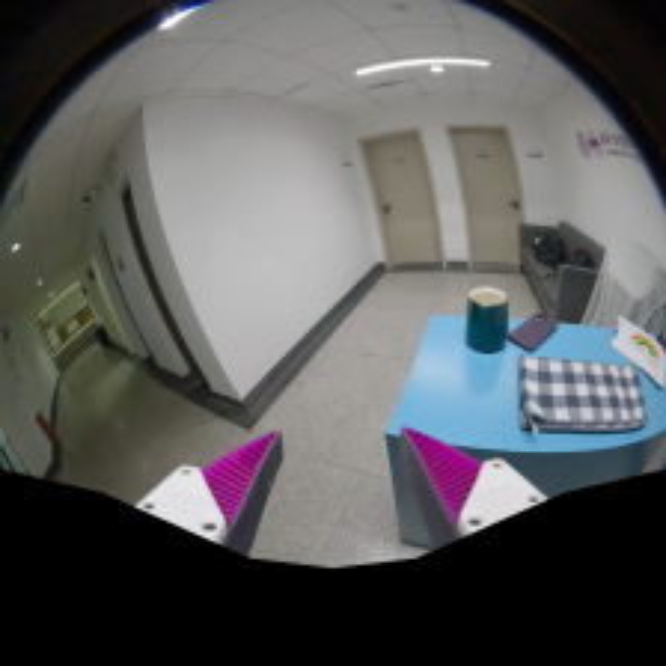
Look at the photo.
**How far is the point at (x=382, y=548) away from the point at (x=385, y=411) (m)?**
0.88

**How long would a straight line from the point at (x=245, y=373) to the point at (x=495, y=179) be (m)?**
3.86

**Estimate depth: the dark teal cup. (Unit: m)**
0.47

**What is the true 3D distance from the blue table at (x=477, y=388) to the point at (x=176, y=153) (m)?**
1.97

